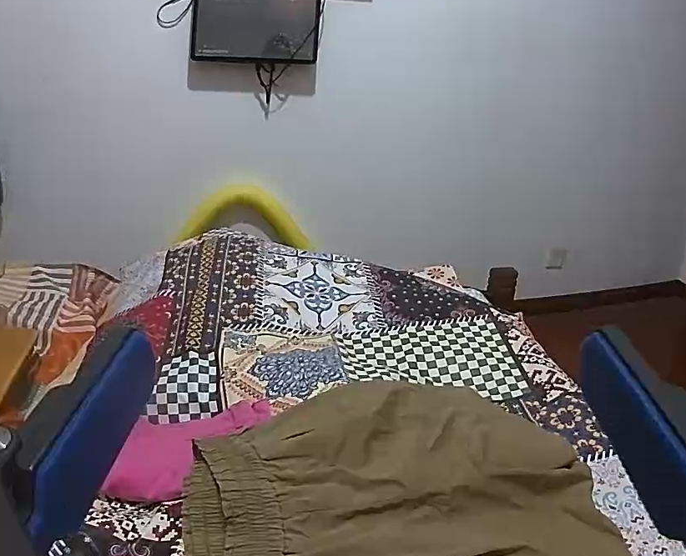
The distance from the camera to the spot at pixel (181,467) is 0.53 m.
Relative to the camera, the spot at pixel (232,13) sits at a depth of 1.38 m.
From the look of it, the spot at pixel (230,185) is 1.66 m from the camera.
The camera sees the spot at pixel (214,7) at a depth of 1.36 m.
From where the picture was taken, the spot at pixel (411,504) is about 0.45 m away.
Along the camera's viewing axis, the spot at pixel (367,114) is 1.65 m out.
The z-distance from the camera to the spot at pixel (401,378) is 0.70 m.
